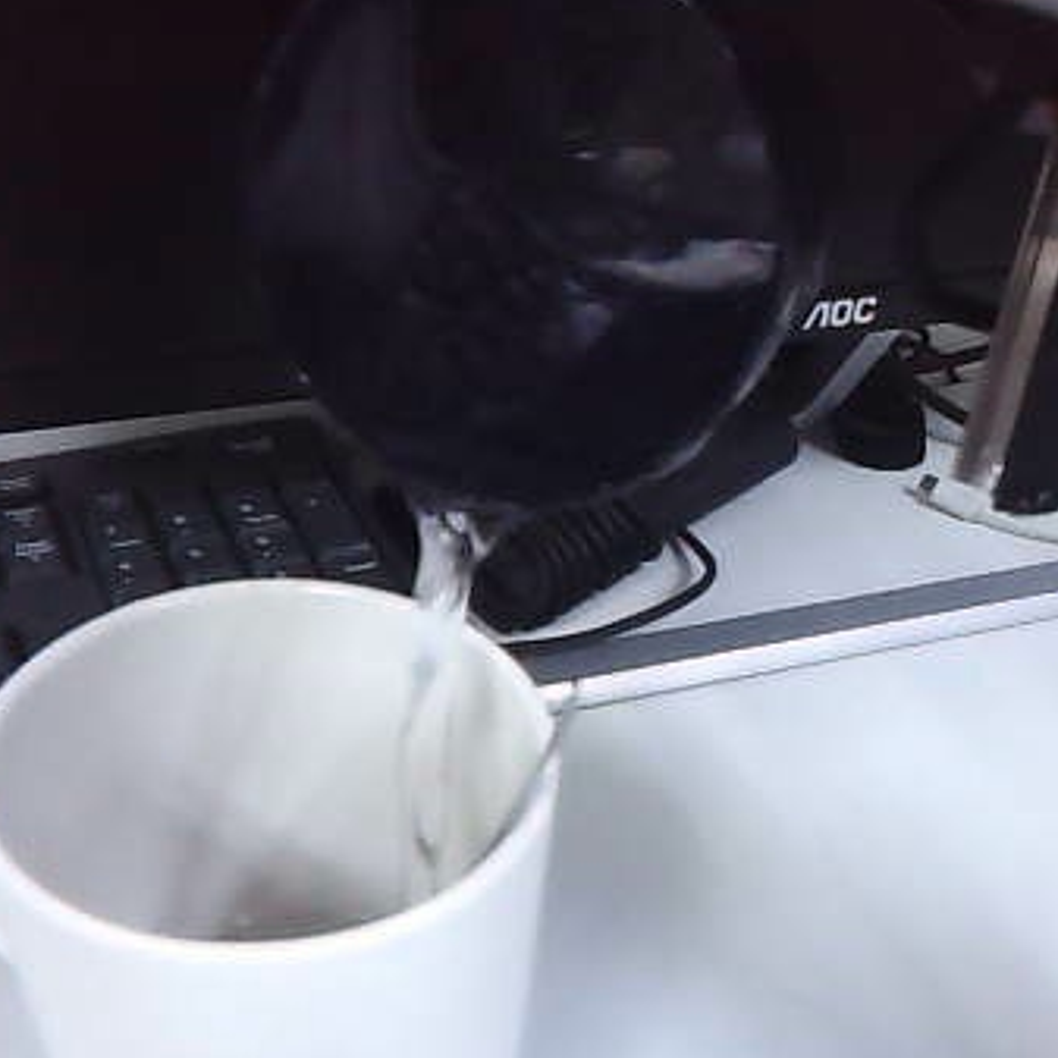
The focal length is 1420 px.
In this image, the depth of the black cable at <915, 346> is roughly 22 in.
